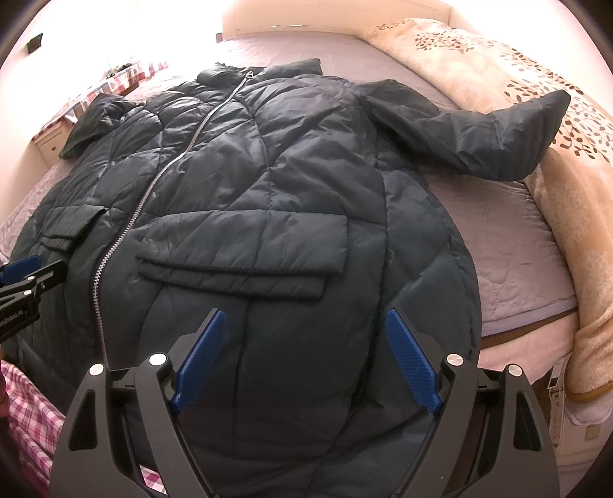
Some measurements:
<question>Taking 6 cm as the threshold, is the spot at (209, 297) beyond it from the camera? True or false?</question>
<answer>true</answer>
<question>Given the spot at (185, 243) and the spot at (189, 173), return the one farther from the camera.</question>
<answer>the spot at (189, 173)</answer>
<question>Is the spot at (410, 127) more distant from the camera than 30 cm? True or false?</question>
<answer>false</answer>
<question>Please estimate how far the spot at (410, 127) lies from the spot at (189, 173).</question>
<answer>21.8 cm</answer>
